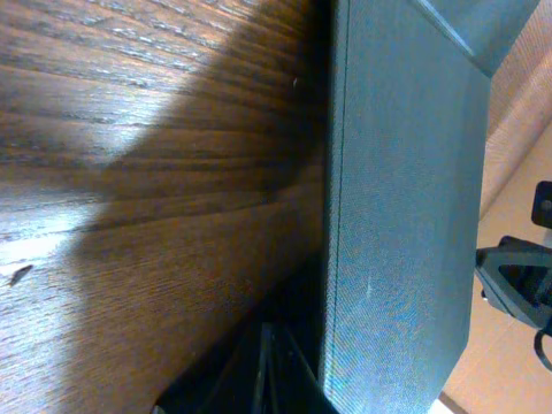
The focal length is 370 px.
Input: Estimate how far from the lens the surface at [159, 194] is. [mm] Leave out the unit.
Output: 91
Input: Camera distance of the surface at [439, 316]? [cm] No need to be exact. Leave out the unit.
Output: 20
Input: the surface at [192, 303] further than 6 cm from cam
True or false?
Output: true
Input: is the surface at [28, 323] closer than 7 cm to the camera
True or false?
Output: false
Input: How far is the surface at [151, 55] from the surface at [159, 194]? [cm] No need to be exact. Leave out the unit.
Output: 3
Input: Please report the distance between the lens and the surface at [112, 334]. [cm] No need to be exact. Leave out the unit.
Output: 11
